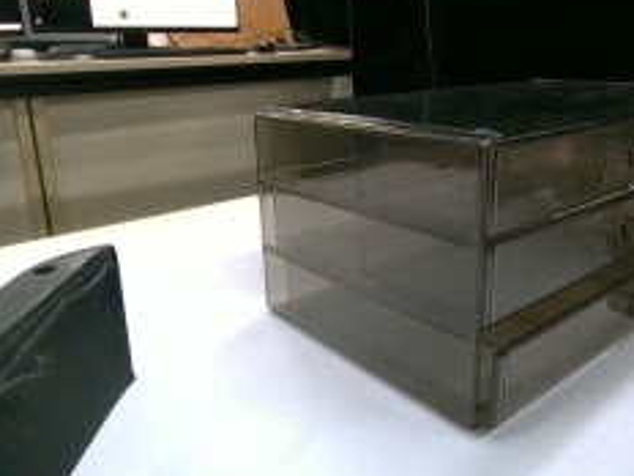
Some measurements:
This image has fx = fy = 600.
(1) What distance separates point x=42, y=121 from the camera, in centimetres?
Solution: About 125.9 cm.
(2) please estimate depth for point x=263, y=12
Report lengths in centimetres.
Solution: I'd estimate 176.5 cm.
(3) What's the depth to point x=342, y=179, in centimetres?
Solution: Close to 26.4 cm.
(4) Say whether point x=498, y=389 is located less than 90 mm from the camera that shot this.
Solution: No.
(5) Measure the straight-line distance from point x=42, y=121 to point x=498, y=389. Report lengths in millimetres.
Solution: The distance is about 1250 mm.
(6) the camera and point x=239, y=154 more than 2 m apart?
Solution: No.
